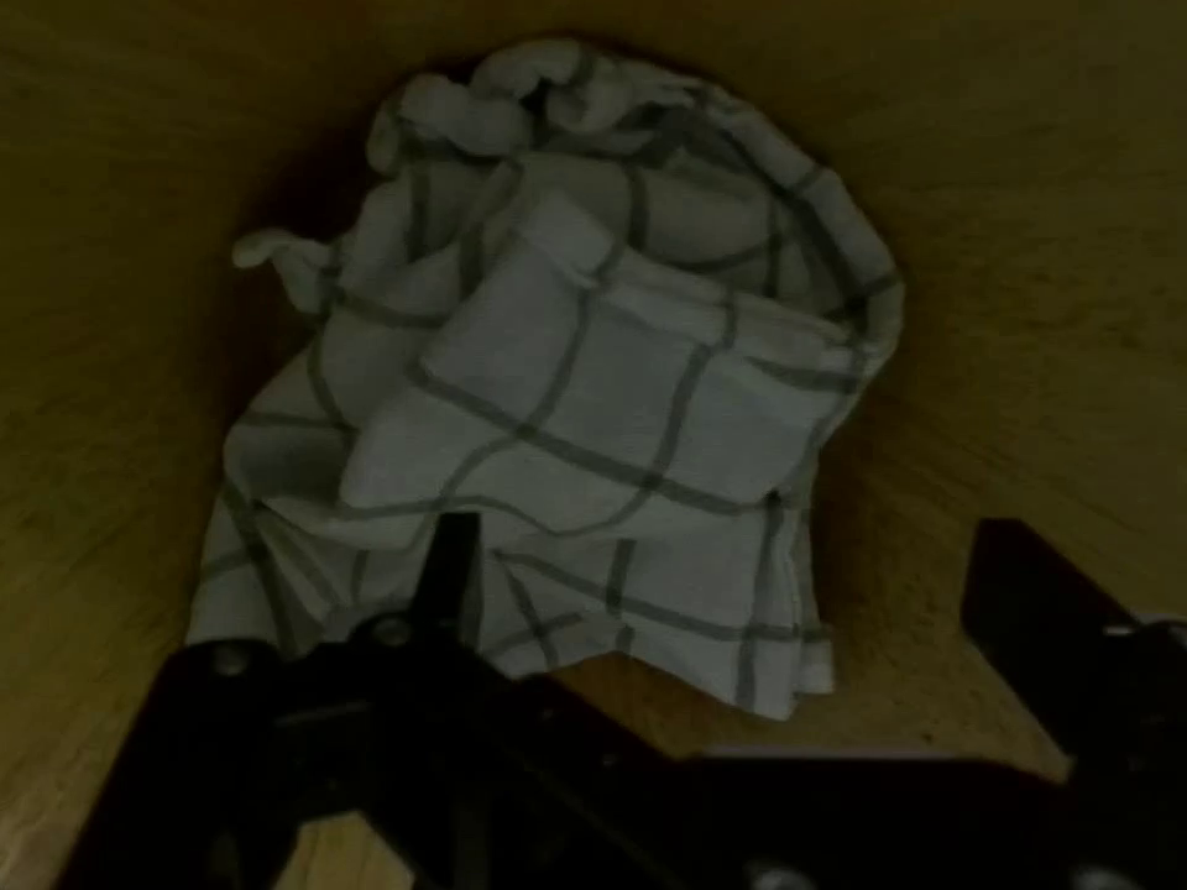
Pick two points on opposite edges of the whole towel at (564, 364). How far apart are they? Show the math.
True span ≈ 12.2 cm
Opposite edges: (317, 333), (854, 402)
Span in pixels = sqrt((854 - 317)^2 + (402 - 333)^2) = 541 px
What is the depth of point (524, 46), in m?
0.183
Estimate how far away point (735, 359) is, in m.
0.198
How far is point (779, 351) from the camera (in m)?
0.199
